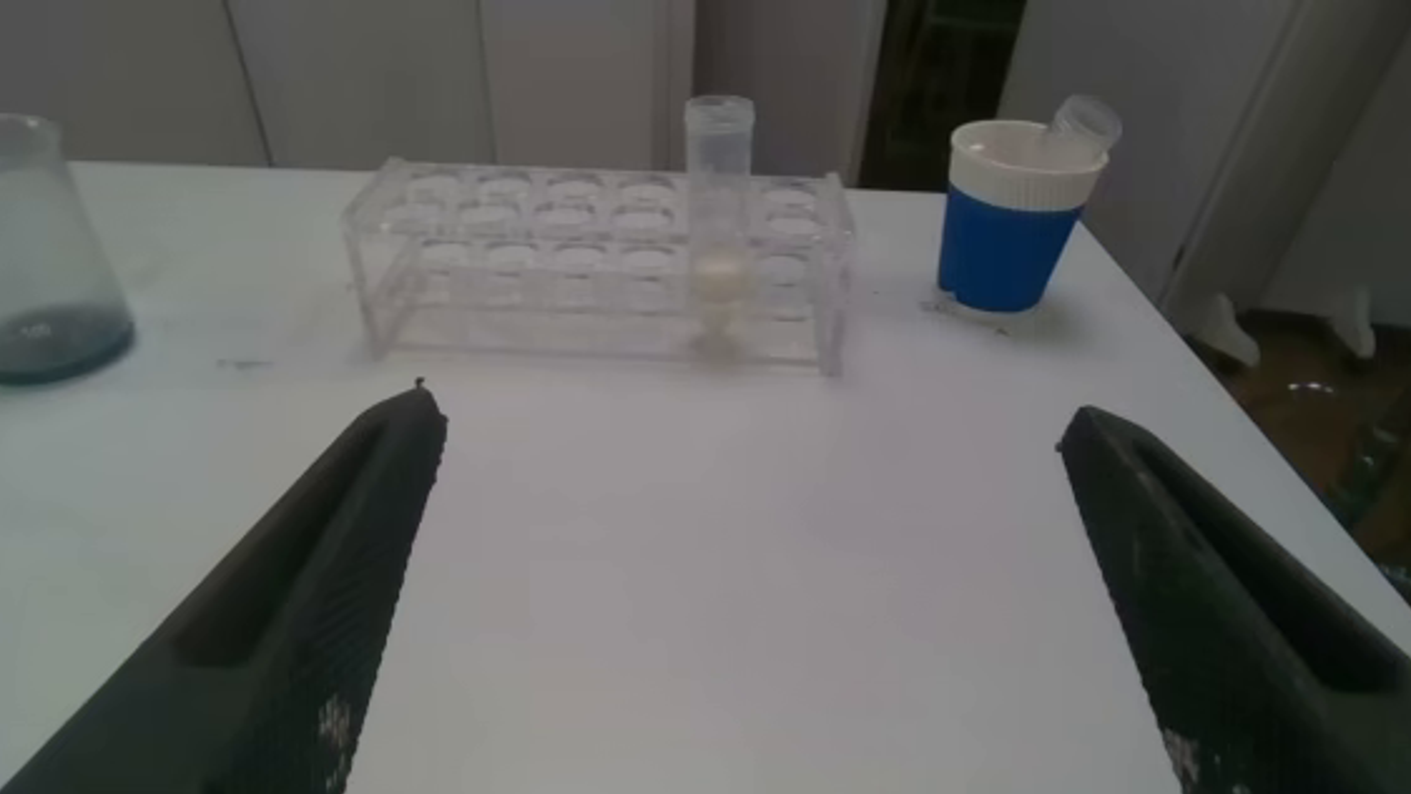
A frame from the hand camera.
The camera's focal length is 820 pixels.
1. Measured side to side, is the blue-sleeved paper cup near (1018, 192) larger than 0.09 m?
Nope.
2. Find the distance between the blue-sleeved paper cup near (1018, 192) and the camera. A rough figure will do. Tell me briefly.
In camera coordinates, the blue-sleeved paper cup near (1018, 192) has a depth of 0.40 m.
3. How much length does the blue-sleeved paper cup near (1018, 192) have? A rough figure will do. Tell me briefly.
The length of the blue-sleeved paper cup near (1018, 192) is about 0.10 m.
